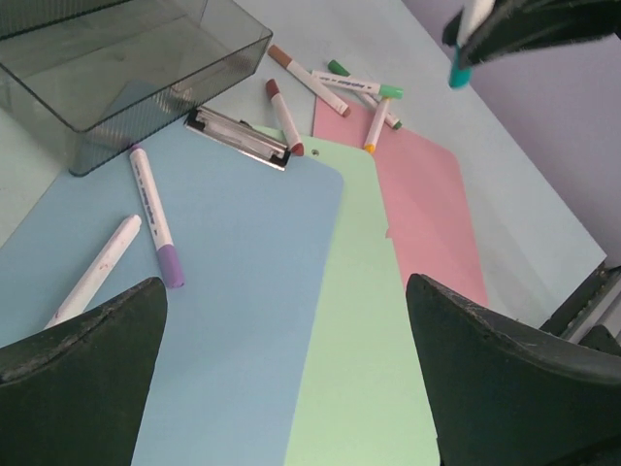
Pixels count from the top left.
Q1. Please tell me the depth of the blue clipboard near column 236, row 244 as seen from the camera. Give it in inches. No need to be exact. Write numbers in words.
A1. thirteen inches

Q2. Which lies at a shorter distance from the camera: the spot at pixel column 189, row 264 or the spot at pixel column 444, row 205?
A2. the spot at pixel column 189, row 264

Q3. what depth is the spot at pixel column 585, row 368 at
Give it in inches. No need to be exact. Write numbers in words.
A3. three inches

Q4. Judging by depth only, is the spot at pixel column 248, row 380 nearer to the viewer than the spot at pixel column 536, row 124? True or false?
A4. true

Q5. Report the depth value at the spot at pixel column 128, row 236. Give it in inches. No need to be exact. Write numbers in words.
A5. eleven inches

